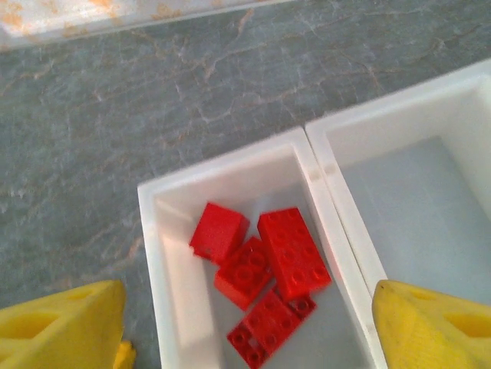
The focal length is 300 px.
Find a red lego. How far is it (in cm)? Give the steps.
Location: (220, 231)
Edges: (208, 258), (230, 210)
Span in pixels = sqrt((230 - 208)**2 + (258 - 210)**2) = 53 px
Actual span ~ 4.0 cm
Depth = focal length * actual span / span in pixels = 300 * 4.0 / 53 = 22.6 cm
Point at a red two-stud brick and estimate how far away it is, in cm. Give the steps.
Location: (244, 273)
Edges: (229, 256), (264, 285)
Span in pixels = sqrt((264 - 229)**2 + (285 - 256)**2) = 45 px
Actual span ~ 3.4 cm
Depth = focal length * actual span / span in pixels = 300 * 3.4 / 45 = 22.7 cm
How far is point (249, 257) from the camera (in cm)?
23.5
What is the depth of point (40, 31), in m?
0.421
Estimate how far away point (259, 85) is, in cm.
30.8
